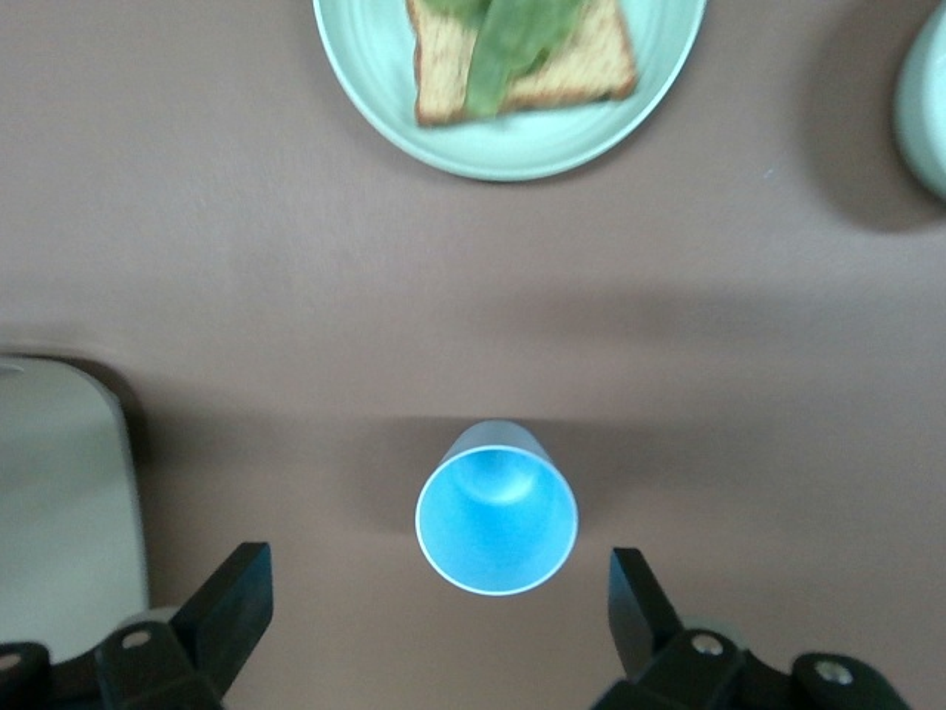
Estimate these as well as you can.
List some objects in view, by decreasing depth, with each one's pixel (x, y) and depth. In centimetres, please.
blue plastic cup: [495, 516]; 34.7 cm
light green plate: [368, 45]; 30.6 cm
pale green tray: [73, 550]; 29.6 cm
bread slice: [597, 61]; 29.2 cm
green lettuce leaf: [515, 37]; 27.7 cm

